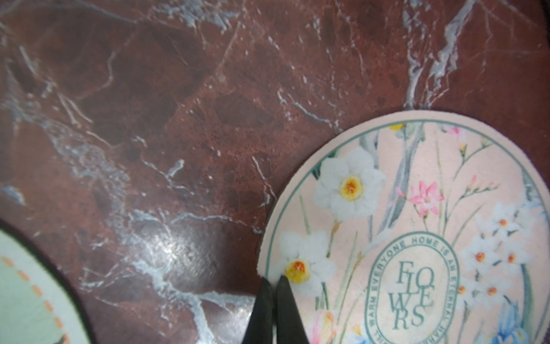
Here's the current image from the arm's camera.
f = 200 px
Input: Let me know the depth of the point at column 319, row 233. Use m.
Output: 0.096 m
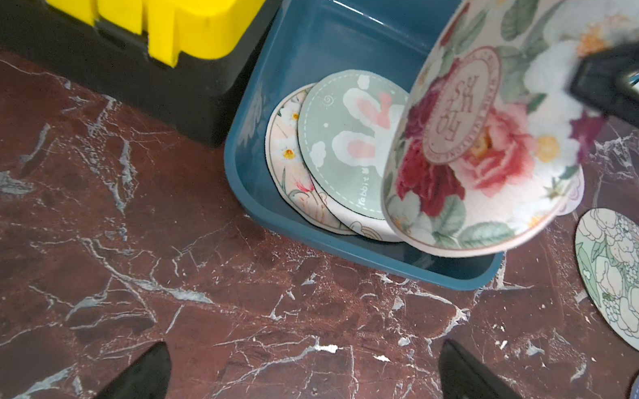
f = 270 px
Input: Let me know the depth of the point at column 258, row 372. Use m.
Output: 0.220 m
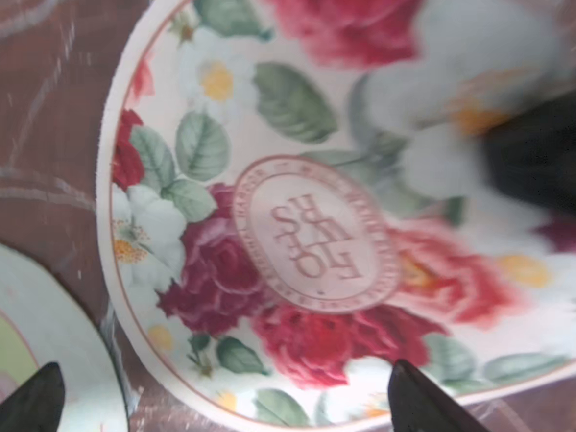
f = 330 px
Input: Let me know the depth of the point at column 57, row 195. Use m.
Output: 0.131 m
